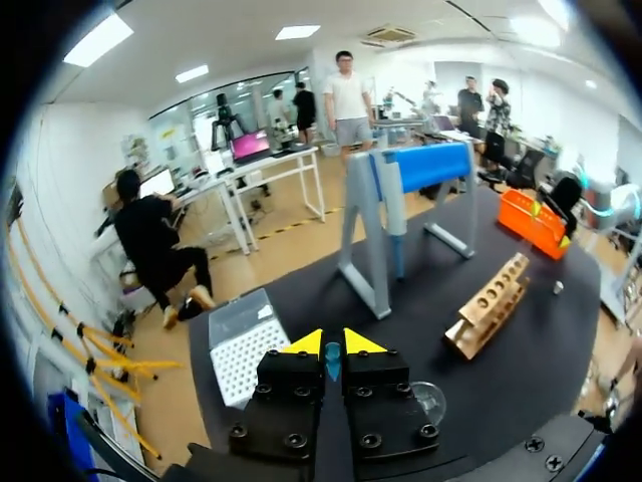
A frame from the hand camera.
How far away does the tip box at (242, 346) sit from the point where this was shot? Roughly is fine.
1 foot
please estimate depth for pixel (292, 80)
Roughly is fine.
14 feet
From where this photo was taken, how far away is pixel (333, 153)? Roughly is fine.
13 feet
Estimate how far from the lens pixel (295, 212) is. Roughly is fine.
8 feet
Report the depth value at pixel (454, 333). Roughly is fine.
1 foot
